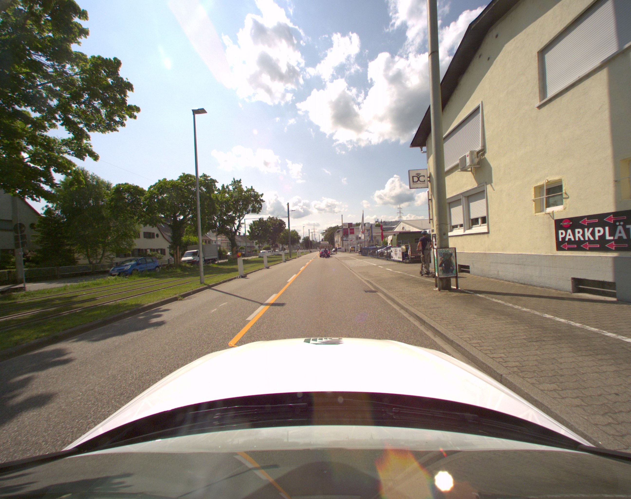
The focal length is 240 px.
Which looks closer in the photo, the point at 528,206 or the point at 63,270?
the point at 528,206

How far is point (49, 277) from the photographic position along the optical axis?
19.8 metres

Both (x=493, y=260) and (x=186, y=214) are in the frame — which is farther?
(x=186, y=214)

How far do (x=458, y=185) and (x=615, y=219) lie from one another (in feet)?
19.4

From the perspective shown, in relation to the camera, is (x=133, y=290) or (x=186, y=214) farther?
(x=186, y=214)

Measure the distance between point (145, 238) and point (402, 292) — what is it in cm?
4415

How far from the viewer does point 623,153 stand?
185 inches

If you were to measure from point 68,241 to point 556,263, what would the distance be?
35.7 meters

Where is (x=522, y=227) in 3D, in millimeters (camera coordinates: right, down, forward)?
(6119, -600, 7147)

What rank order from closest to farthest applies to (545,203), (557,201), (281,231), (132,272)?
(557,201) < (545,203) < (132,272) < (281,231)

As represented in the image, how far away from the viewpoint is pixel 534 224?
6.72 meters

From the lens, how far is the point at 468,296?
6065 mm

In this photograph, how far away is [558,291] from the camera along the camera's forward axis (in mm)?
6010

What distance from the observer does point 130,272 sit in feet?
59.9

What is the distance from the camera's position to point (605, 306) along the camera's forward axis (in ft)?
15.1

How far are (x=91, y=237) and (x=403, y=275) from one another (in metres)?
28.7

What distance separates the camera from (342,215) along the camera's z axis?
6971cm

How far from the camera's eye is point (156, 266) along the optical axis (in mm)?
21626

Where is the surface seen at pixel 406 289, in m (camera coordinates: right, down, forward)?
(2.86, 1.33, 7.79)

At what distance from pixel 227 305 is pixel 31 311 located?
641cm

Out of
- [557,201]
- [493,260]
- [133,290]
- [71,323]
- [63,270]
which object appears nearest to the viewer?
[71,323]

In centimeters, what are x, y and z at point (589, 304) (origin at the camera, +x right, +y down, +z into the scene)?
(548, 113, 479)

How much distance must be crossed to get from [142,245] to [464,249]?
44.4m
